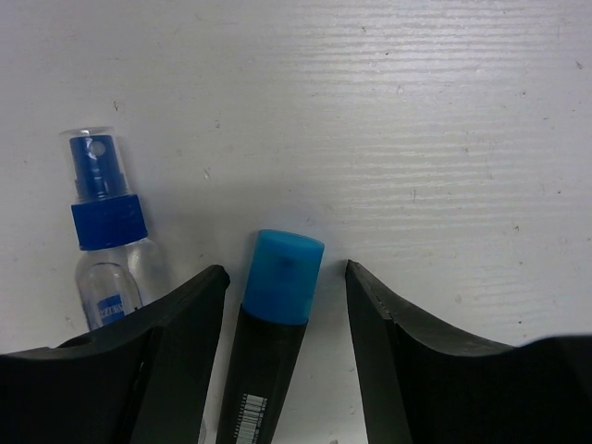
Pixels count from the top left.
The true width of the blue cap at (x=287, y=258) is 1 inch.
